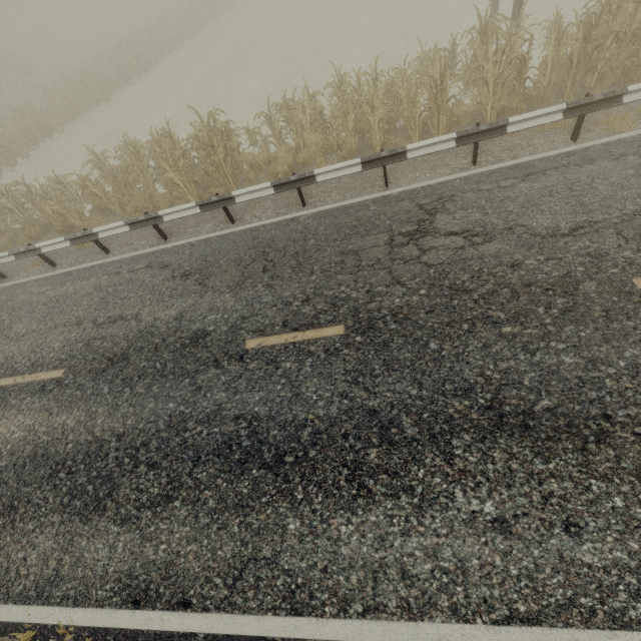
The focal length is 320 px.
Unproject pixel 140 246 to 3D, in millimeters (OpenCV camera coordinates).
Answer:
(-5097, -2087, 9086)

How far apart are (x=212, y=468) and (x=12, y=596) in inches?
124

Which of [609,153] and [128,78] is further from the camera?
[128,78]

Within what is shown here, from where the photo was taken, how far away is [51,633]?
4070 mm

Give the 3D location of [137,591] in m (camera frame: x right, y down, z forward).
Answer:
(-2.28, 3.38, 4.00)

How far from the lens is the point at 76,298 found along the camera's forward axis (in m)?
8.07

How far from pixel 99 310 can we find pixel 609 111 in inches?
485

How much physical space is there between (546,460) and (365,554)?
2.29m

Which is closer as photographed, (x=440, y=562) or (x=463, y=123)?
(x=440, y=562)

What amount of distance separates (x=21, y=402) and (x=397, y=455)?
731cm

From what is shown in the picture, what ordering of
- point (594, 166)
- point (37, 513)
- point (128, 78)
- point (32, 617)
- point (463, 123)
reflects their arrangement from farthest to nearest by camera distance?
point (128, 78) > point (463, 123) > point (594, 166) > point (37, 513) > point (32, 617)

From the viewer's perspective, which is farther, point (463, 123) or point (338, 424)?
point (463, 123)

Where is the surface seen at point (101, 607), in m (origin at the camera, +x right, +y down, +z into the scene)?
(-2.75, 3.60, 4.02)

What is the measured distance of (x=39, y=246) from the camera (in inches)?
348

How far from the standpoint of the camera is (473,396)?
416 cm

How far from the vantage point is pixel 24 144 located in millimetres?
19453

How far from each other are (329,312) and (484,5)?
18.3 meters

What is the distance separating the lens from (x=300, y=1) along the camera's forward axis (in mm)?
25141

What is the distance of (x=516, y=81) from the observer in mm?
7129

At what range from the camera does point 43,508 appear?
496cm

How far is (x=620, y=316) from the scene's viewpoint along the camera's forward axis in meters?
4.22

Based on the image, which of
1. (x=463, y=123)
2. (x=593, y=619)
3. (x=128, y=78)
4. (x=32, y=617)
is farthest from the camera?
(x=128, y=78)
